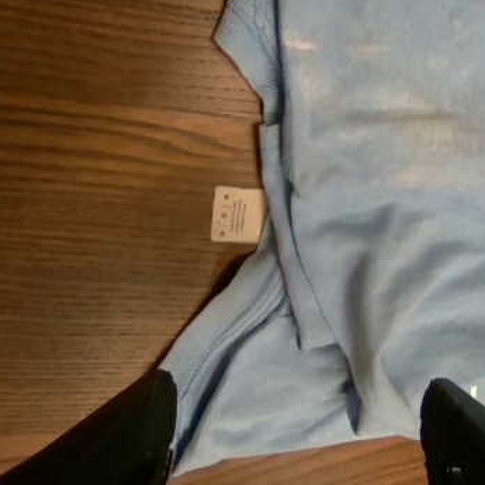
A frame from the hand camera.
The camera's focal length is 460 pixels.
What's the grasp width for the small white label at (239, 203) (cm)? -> 2.4 cm
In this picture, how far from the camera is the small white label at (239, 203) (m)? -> 0.207 m
